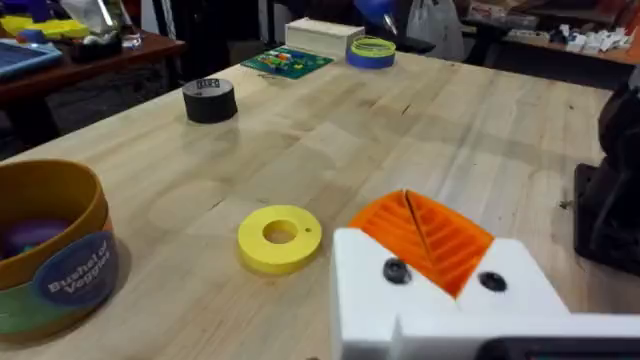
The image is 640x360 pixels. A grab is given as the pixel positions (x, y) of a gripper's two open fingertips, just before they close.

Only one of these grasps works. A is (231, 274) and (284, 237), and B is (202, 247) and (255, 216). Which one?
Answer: A

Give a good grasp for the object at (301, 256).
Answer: [[284, 241], [325, 251]]

